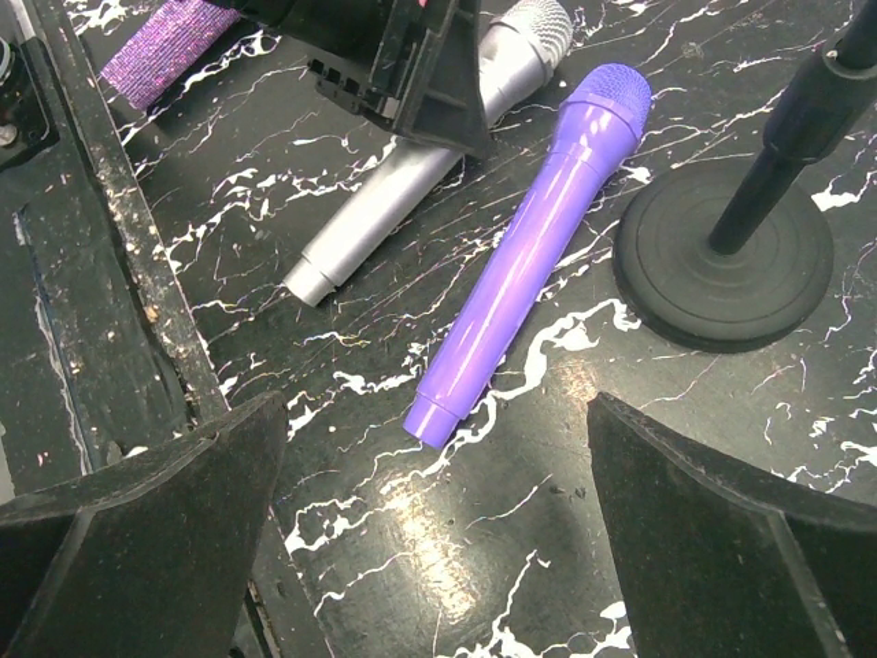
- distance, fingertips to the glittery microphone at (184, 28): 39 centimetres.
